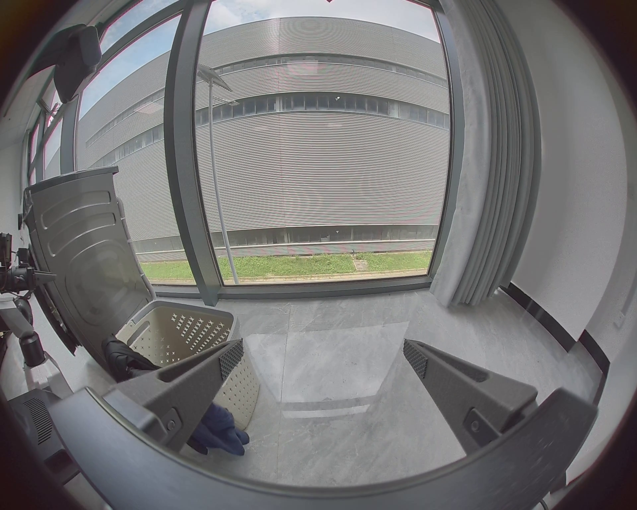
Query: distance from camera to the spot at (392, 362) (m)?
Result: 0.614 m
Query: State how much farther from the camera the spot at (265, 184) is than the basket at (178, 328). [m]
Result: 0.333 m
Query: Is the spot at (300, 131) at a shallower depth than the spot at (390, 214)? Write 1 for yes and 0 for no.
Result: 1
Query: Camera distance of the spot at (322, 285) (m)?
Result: 1.063 m
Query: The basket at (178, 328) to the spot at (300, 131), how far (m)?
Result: 0.977 m
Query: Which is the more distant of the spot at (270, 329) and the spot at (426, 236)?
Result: the spot at (426, 236)
